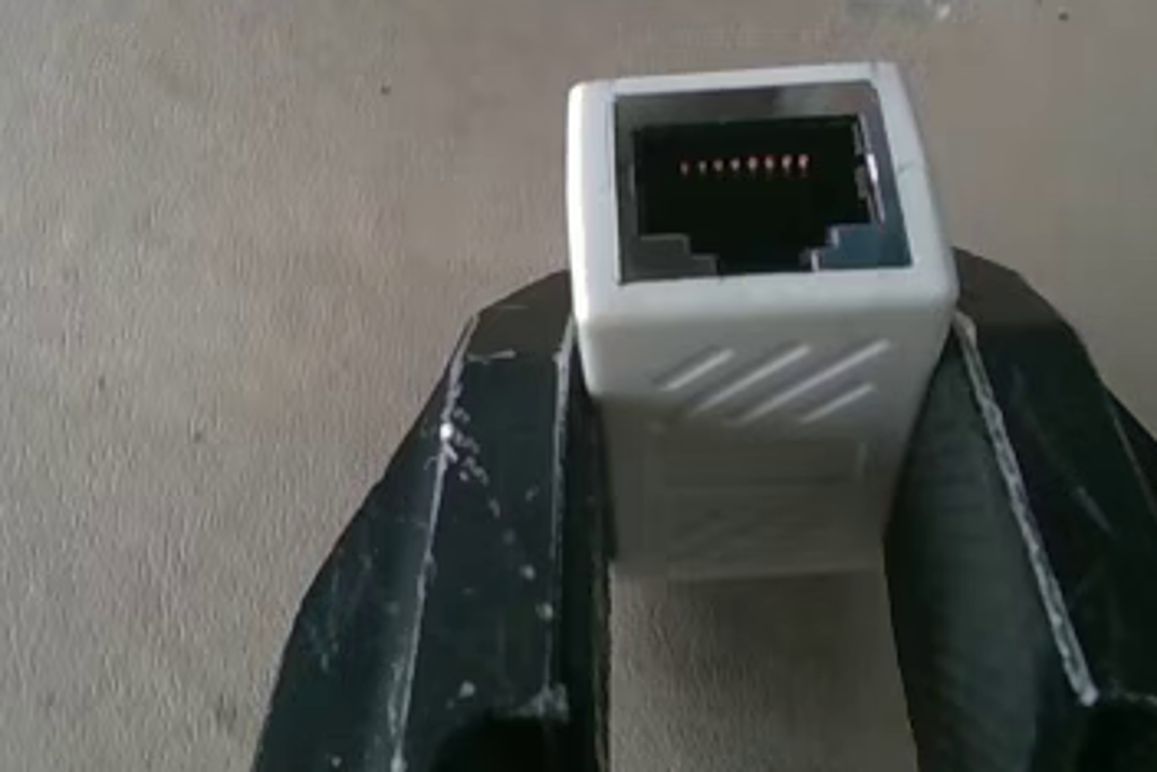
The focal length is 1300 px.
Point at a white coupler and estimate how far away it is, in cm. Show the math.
Pixel: (751, 326)
Endpoints: (577, 334), (951, 309)
Apparent size = √((951 - 577)² + (334 - 309)²) = 375 px
Real size ≈ 2.0 cm
Depth = focal length × real size / apparent size = 1300 × 2.0 / 375 = 6.9 cm
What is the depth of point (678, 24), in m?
0.129
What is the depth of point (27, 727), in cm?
9.0
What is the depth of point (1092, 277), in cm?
11.4
